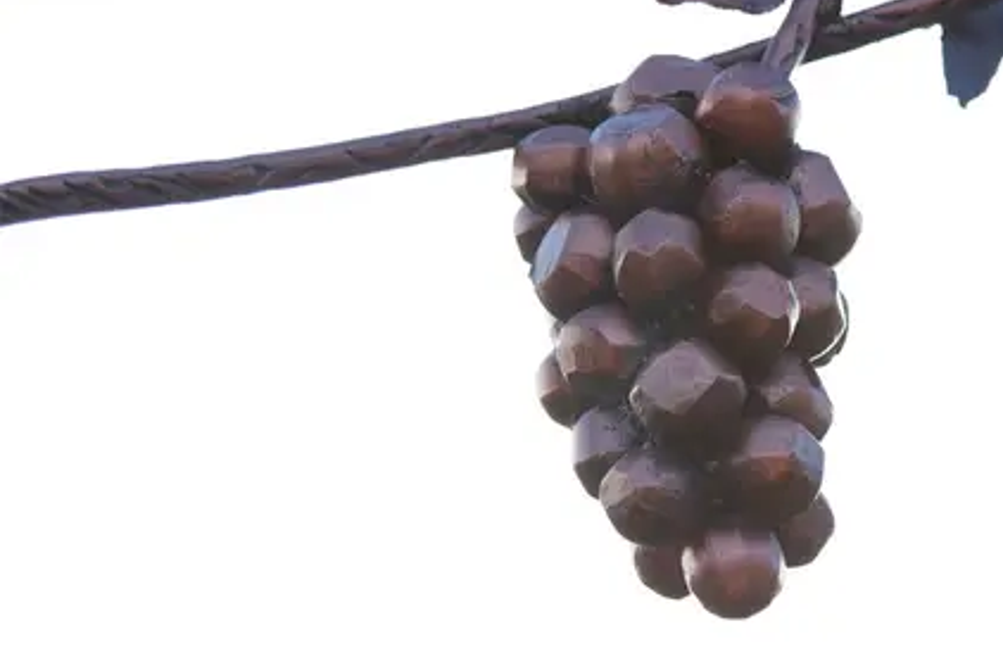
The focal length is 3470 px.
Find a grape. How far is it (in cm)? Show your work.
Position in the image: (692, 322)
Opposite edges: (664, 55), (726, 616)
Size in the image = sqrt((726 - 664)^2 + (616 - 55)^2) = 564 px
Actual size: about 17.0 cm
Distance = focal length * actual size / size in the image = 3470 * 17.0 / 564 = 104.6 cm
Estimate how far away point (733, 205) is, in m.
1.05
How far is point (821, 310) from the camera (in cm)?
106.9
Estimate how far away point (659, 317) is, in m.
1.05
